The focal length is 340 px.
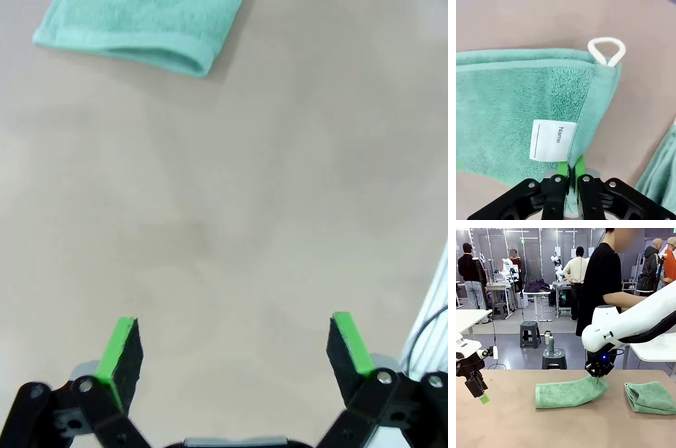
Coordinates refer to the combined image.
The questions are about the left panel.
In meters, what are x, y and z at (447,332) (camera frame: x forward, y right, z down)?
(0.465, 0.377, 0.183)

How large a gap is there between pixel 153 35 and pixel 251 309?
25.2cm

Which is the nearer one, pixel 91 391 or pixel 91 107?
pixel 91 391

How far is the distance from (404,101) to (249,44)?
16.3 centimetres

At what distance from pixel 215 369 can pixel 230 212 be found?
13.9cm

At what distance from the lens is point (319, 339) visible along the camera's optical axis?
290 mm

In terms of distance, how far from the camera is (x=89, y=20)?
252 millimetres

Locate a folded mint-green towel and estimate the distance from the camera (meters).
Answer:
(140, 33), 0.259 meters

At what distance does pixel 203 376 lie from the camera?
28.0 cm

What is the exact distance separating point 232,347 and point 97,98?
0.242 m

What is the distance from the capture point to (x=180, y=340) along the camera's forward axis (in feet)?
0.905

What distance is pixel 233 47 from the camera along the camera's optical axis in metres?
0.270

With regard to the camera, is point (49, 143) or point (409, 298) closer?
point (49, 143)

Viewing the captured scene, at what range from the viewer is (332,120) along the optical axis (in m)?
0.282

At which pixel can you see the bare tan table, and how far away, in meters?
(217,215), 0.275 meters

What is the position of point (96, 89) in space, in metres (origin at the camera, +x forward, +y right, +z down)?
(0.258, -0.108, -0.114)

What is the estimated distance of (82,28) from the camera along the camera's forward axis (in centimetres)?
25.2

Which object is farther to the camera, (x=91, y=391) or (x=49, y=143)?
(x=49, y=143)

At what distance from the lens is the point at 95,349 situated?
26.8 centimetres
